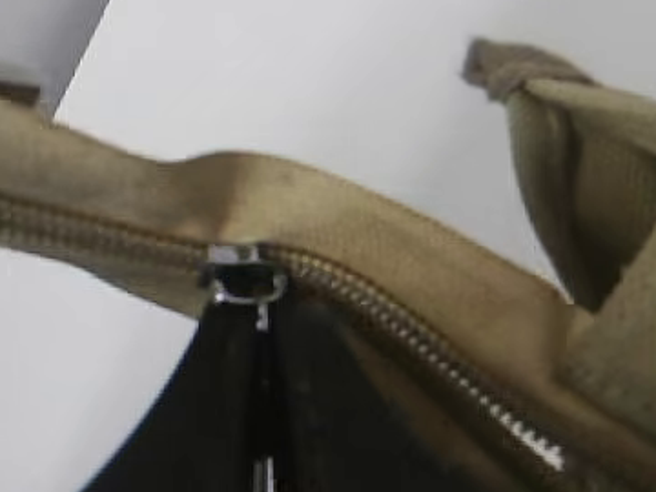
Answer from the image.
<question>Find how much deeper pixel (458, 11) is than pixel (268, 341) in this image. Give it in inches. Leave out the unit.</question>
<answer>10.6</answer>
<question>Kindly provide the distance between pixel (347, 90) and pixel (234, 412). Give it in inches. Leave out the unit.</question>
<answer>13.3</answer>
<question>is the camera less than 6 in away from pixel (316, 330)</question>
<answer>yes</answer>
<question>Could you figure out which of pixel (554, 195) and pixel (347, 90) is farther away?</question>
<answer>pixel (347, 90)</answer>
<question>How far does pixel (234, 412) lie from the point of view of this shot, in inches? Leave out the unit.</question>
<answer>3.5</answer>
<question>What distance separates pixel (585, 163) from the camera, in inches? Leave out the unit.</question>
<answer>5.9</answer>
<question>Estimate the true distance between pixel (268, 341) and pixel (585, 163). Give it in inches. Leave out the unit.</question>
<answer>2.8</answer>
